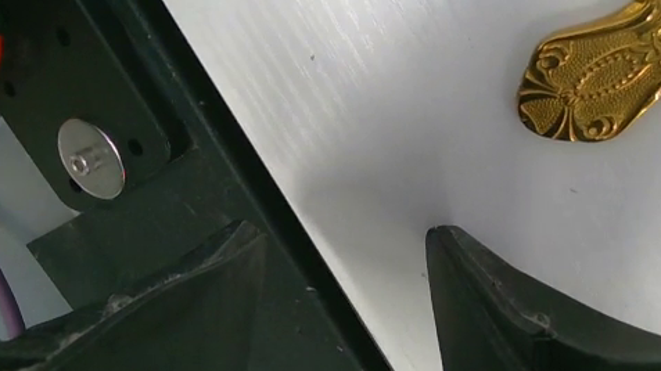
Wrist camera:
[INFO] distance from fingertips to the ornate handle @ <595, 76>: 73 mm
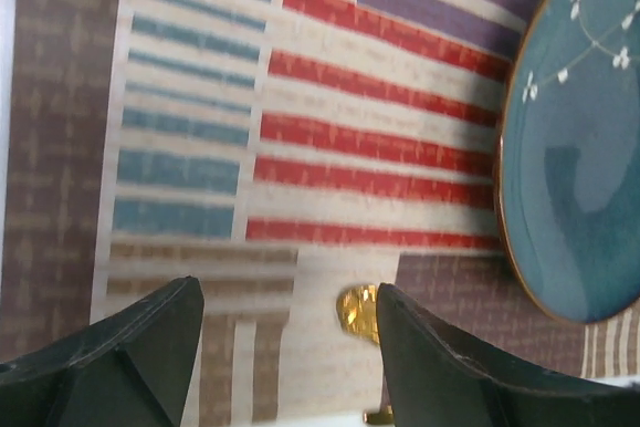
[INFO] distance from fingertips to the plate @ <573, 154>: 212 mm
